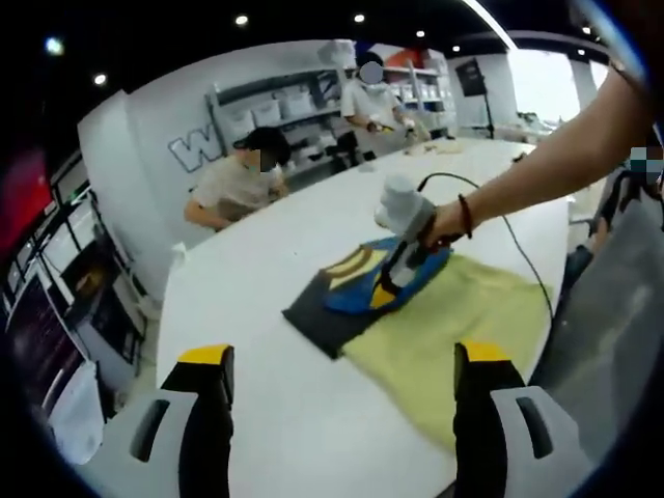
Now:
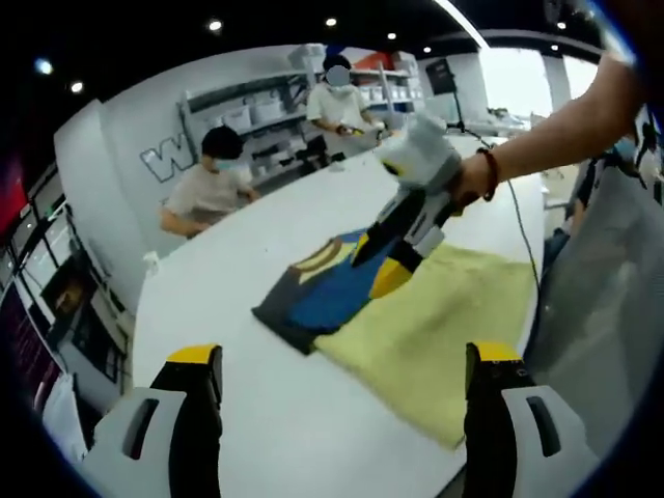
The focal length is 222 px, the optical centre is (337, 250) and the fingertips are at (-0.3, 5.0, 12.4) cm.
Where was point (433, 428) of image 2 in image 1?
[440, 434]
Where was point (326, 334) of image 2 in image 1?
[352, 340]
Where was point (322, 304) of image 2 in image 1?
[350, 311]
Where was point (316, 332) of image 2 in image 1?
[344, 338]
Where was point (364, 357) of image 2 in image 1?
[386, 364]
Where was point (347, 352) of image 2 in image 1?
[370, 359]
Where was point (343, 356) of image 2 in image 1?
[367, 362]
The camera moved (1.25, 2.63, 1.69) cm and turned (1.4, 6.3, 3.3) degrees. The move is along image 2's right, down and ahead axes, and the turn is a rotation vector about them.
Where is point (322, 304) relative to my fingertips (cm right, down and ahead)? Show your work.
Match in image 1: (350, 311)
Lens distortion: small
Without the rotation = (350, 311) rotated by (-1.4, -6.3, -3.3) degrees = (329, 317)
Shift in y = 317 - 304 = 13 px
Pixels from centre = 317 - 250 = 67 px
Depth = (focal length * move down - pixels from centre * move ahead) / shift = (222 * 2.63 - 67 * 1.69) / 13 = (583.86 - 113.23) / 13 = 470.63 / 13 = 36.2 cm
Right of the camera ~ -2.5 cm
Down from the camera ~ 9.0 cm
Offset = (right, down, depth) - fingertips = (-2.5, 9.0, 36.2) - (-0.3, 5.0, 12.4) = (-2.2, 4.0, 23.8) cm
Between the fingers? no
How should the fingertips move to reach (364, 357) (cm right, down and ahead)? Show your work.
Match in image 1: (386, 364)
Lens distortion: too large to triangulate
Depth by eye ~ 25.8 cm
Right of the camera ~ 3.5 cm
Down from the camera ~ 13.6 cm
Offset = (right, down, depth) - fingertips = (3.5, 13.6, 25.8) - (-0.3, 5.0, 12.4) = (3.8, 8.6, 13.4) cm
Between the fingers? no
